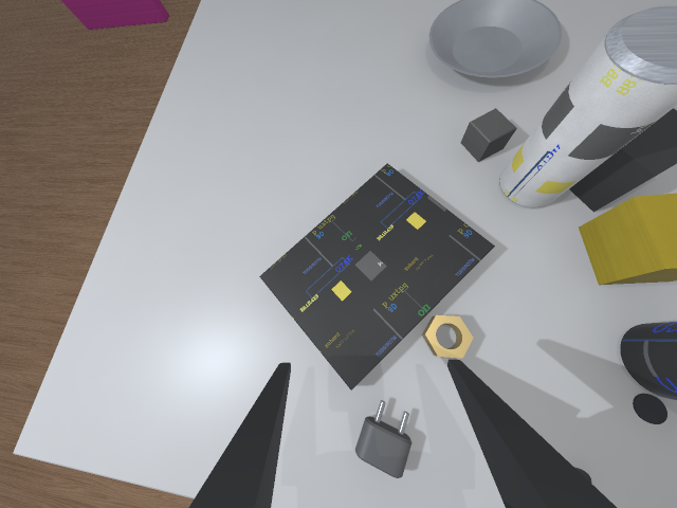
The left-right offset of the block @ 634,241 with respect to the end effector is 8 in to the right.
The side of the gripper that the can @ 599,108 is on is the right.
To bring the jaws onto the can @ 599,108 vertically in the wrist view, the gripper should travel 5 in up.
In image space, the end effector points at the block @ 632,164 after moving up.
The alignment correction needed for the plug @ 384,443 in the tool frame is 1 in to the right and 4 in down.
